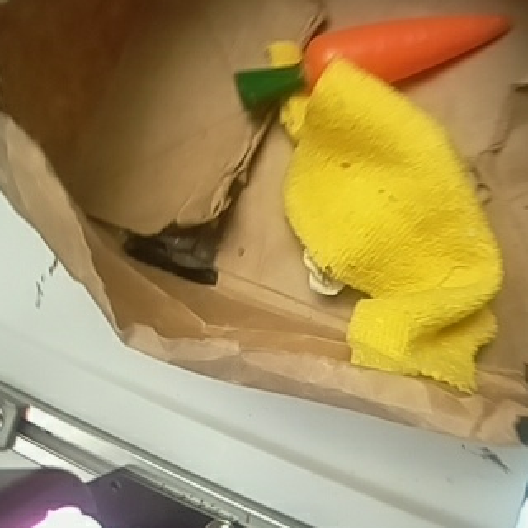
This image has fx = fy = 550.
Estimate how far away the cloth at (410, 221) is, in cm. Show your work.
Real span ≈ 7.0 cm
Endpoints: (315, 265), (475, 192)
Span in pixels = √((475 − 315)² + (265 − 192)²) = 176 px
Distance = focal length × real span ÷ span in pixels = 550 × 7.0 ÷ 176 = 21.9 cm
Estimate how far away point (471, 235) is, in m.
0.212
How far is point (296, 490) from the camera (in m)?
0.259
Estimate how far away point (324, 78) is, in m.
0.204
